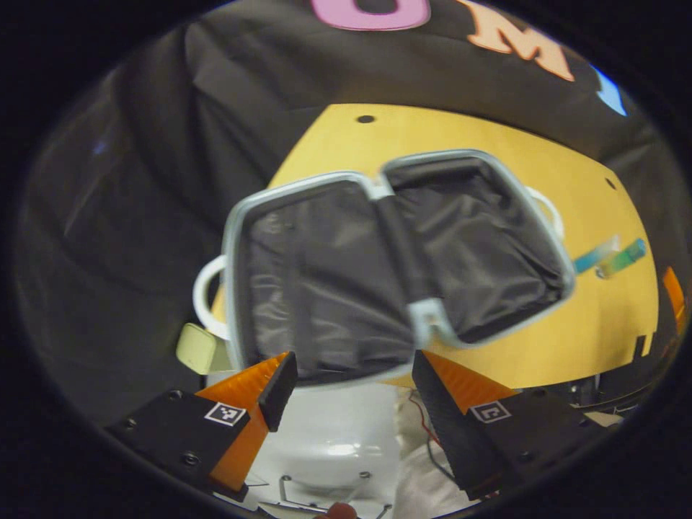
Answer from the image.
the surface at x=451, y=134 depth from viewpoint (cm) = 46.3
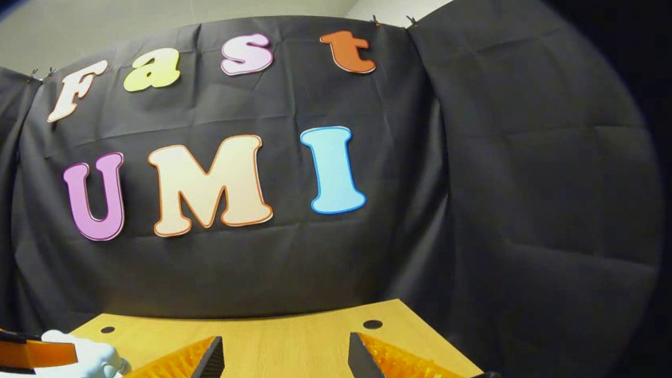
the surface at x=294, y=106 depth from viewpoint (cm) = 82.7
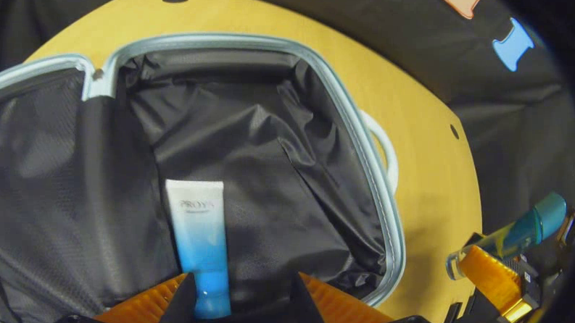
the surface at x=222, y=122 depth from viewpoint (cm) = 22.2
